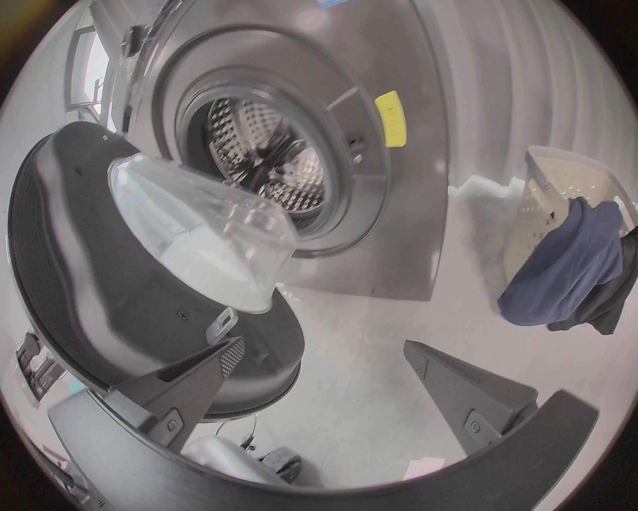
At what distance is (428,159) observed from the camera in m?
0.15

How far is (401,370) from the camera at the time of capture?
1.213 feet

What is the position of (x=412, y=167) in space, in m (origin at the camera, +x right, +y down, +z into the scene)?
(0.102, -0.096, 0.164)

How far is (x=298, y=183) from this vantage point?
1.653 feet

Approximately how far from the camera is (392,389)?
0.35 metres

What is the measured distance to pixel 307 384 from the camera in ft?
1.47

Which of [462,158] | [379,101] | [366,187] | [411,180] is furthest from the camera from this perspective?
[462,158]

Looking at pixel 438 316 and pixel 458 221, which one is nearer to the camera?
pixel 438 316

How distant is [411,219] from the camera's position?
0.22m

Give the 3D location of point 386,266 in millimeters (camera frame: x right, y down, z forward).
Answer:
(139, 23, 344)

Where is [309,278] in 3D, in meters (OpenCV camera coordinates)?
(-0.030, 0.076, 0.558)

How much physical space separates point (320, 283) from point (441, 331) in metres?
0.38

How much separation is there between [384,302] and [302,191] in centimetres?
40.9

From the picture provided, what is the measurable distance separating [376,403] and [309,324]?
319 mm

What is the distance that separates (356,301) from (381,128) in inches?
19.39

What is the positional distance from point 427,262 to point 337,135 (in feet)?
0.86

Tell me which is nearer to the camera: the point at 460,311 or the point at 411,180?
the point at 411,180

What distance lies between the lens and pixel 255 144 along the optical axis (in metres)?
0.51

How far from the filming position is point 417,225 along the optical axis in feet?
0.75

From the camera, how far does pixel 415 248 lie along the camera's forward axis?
0.27 meters

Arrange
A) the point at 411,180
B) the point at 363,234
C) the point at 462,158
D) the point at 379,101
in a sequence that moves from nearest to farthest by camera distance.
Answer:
1. the point at 379,101
2. the point at 411,180
3. the point at 363,234
4. the point at 462,158

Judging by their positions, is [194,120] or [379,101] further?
[194,120]
